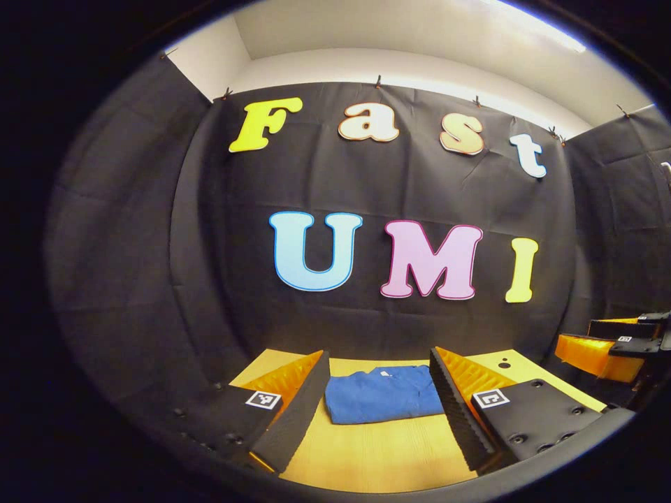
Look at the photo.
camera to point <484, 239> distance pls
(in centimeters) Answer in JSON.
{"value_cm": 67.1}
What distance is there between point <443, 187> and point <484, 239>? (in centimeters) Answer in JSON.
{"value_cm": 26.5}
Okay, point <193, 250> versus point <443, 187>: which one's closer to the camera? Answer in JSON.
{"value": "point <443, 187>"}
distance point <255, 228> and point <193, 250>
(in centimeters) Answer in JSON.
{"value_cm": 31.0}
